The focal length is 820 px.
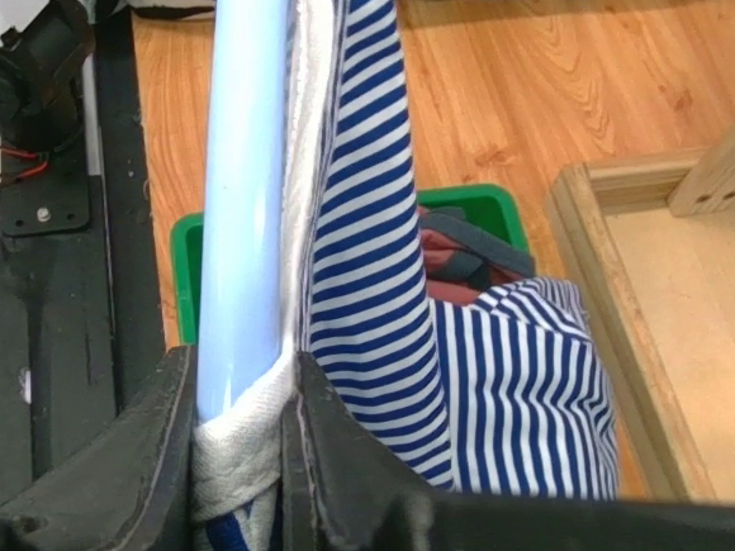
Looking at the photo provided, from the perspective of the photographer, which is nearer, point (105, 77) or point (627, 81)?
point (105, 77)

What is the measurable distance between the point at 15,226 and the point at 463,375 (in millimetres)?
375

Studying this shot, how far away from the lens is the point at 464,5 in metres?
0.779

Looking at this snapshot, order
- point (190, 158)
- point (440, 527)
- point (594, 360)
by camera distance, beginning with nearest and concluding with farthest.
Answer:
point (440, 527) → point (594, 360) → point (190, 158)

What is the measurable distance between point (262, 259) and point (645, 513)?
88 millimetres

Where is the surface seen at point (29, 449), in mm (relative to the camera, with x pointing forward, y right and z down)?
(539, -234, 121)

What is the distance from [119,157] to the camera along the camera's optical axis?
0.663m

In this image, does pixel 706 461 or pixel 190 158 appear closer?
pixel 706 461

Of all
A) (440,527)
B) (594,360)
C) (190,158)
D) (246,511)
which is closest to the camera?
(440,527)

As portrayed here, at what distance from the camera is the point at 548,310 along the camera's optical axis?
18.88 inches

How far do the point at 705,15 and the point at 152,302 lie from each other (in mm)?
572

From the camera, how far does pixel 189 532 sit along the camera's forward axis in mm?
105

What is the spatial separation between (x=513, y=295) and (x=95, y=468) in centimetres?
41.2

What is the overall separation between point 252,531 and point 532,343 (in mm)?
364

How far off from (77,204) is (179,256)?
4.80 inches

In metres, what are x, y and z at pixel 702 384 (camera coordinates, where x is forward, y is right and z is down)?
(0.628, 0.235, 0.078)

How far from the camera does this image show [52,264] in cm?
60.3

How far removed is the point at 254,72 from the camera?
0.127 m

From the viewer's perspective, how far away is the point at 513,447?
0.435m

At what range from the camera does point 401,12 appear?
30.23 inches

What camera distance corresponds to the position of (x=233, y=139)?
124 millimetres

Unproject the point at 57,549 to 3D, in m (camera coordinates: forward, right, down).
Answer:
(0.040, -0.016, 0.014)

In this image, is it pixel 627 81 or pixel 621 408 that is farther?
pixel 627 81
